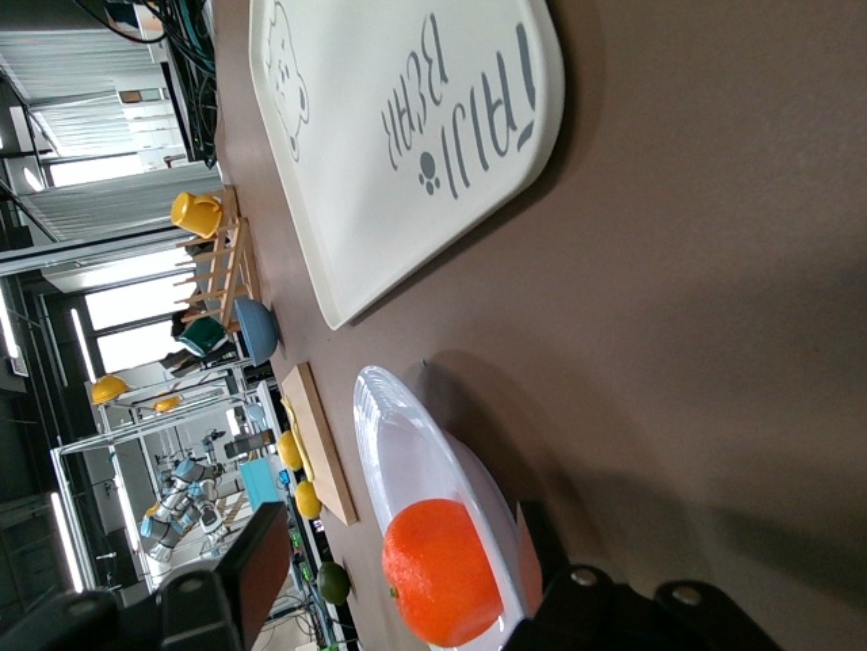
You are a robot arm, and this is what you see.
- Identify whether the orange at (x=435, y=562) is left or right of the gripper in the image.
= right
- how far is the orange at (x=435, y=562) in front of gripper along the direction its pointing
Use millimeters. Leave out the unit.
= 96
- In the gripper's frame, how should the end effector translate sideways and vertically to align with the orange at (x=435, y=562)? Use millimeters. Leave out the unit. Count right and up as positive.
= 11, -72
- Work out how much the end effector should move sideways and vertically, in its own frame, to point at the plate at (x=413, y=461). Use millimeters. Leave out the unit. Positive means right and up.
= -3, -50
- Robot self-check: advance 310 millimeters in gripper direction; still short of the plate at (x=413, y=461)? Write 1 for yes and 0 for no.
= 0
